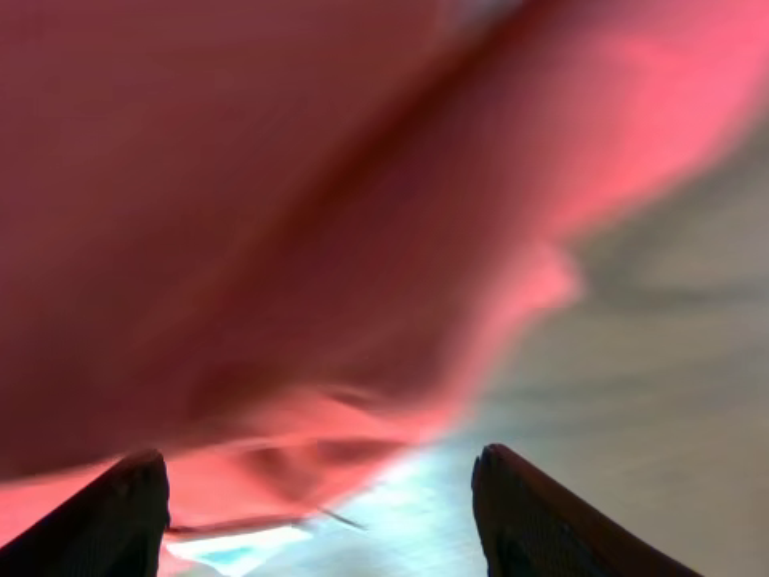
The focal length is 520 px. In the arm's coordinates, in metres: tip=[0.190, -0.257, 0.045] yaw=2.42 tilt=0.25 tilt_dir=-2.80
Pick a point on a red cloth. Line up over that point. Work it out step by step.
Red cloth: at (116, 279)
Going straight down, the gripper lands at: (293, 361)
Gap right in the image ~ -0.047 m
Gap up in the image ~ 0.025 m
Image right, in the arm's axes = (cos(yaw), sin(yaw)) = (cos(2.42), sin(2.42)) = (-0.751, 0.661)
Image up, in the arm's axes = (-sin(yaw), cos(yaw)) = (-0.661, -0.751)
Move = gap right * image right + gap up * image up = -0.047 * (-0.751, 0.661) + 0.025 * (-0.661, -0.751) = (0.019, -0.050) m
New position = tip + move = (0.190, -0.257) + (0.019, -0.050) = (0.209, -0.307) m
Length of the move = sqrt(0.019**2 + (-0.050)**2) = 0.053 m
Lined up already (within 0.02 m)? 0.053 >= 0.02, so no
